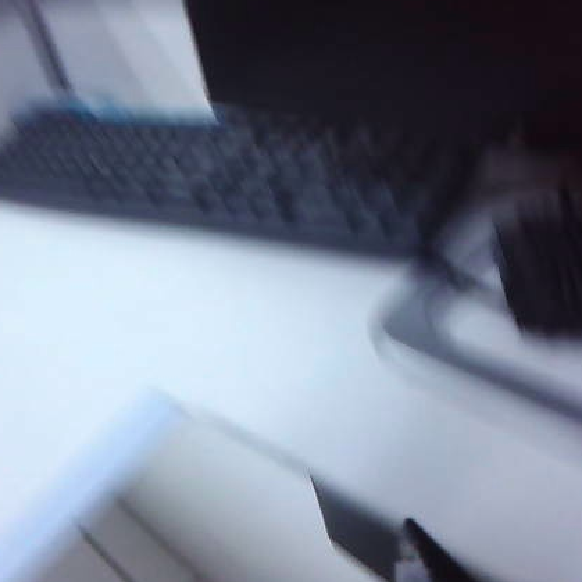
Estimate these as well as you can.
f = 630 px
Query: To move the black monitor toward the middle of the image, do I slide it right or left?
Result: left
Query: Because of the black monitor, which side of the frame is the safe lane, left or right?
Result: left
